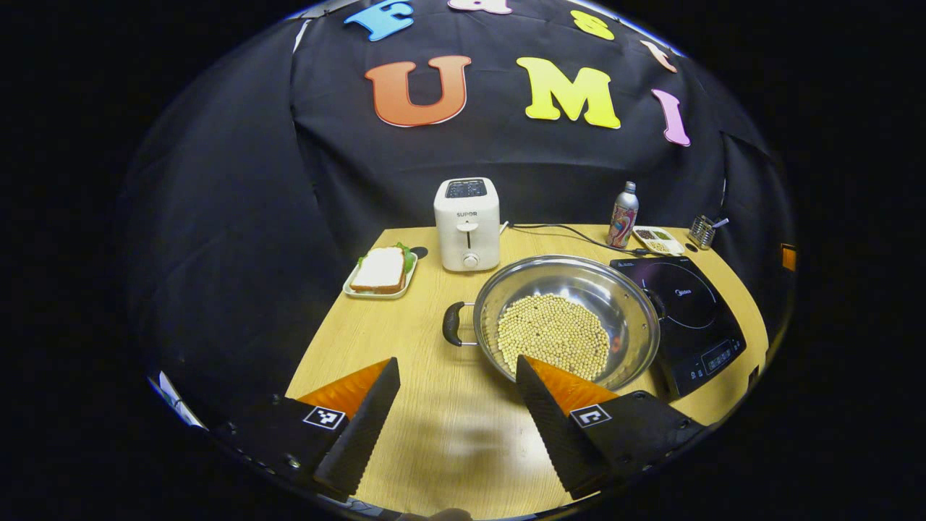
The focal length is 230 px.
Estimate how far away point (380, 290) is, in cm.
40.1
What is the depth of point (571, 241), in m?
0.533
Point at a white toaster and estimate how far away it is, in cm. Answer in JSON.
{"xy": [467, 196], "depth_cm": 42.0}
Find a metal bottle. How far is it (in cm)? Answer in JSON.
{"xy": [625, 205], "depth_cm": 41.7}
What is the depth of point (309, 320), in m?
0.585
